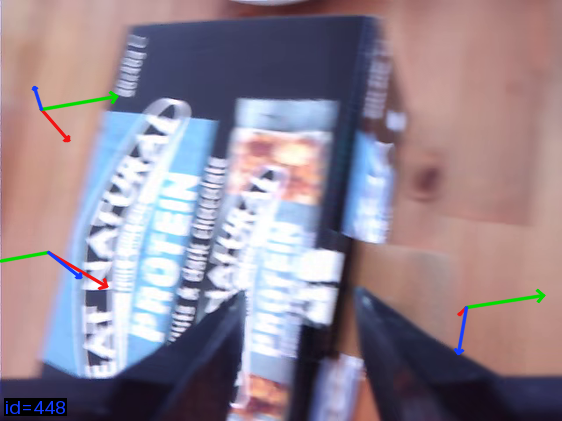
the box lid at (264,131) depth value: 170 mm.
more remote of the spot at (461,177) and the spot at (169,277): The spot at (461,177).
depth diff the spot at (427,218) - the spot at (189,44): 32 mm.
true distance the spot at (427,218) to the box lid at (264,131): 113 mm.
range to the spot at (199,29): 195 mm.
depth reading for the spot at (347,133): 157 mm.
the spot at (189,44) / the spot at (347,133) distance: 96 mm.
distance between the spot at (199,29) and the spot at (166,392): 175 mm.
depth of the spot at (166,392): 73 mm.
